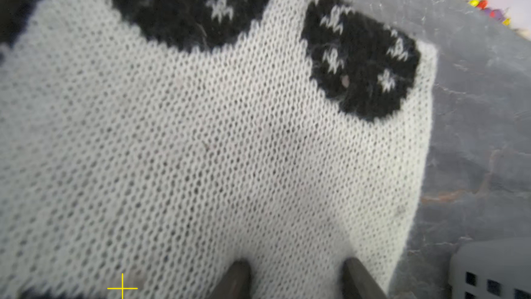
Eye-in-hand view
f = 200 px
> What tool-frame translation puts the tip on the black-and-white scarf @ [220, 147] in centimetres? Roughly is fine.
left 3cm, up 5cm, forward 1cm
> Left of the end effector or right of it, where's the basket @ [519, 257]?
right
